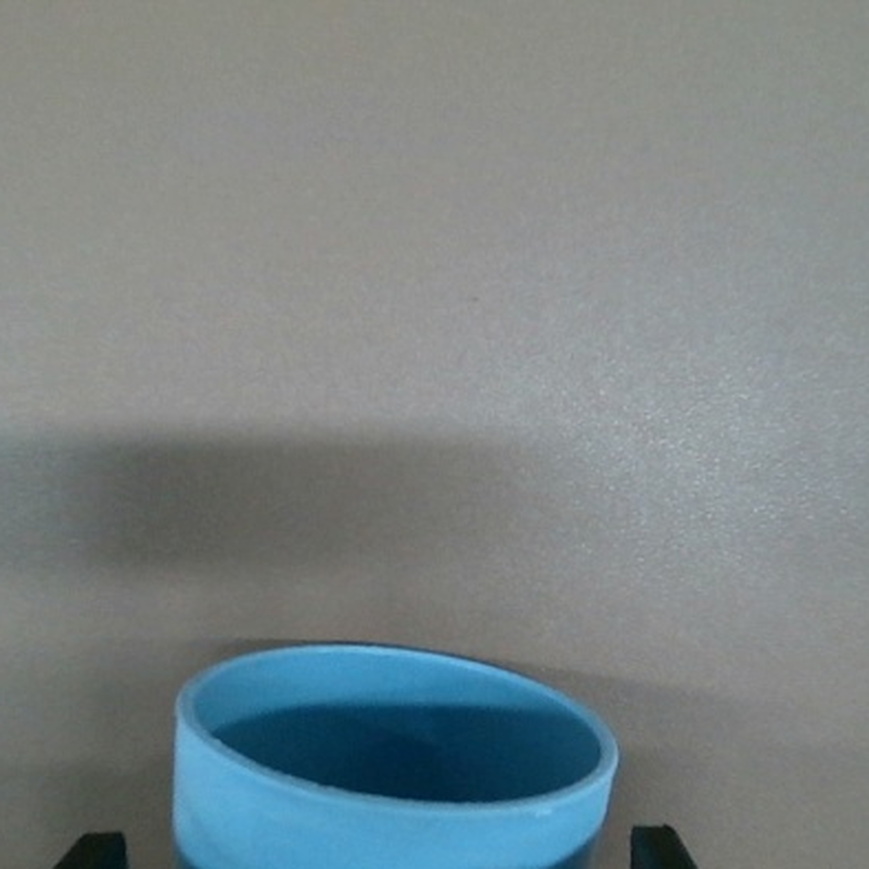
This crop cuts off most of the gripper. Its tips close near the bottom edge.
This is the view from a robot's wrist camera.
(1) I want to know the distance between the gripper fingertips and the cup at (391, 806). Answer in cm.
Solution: 4.8 centimetres
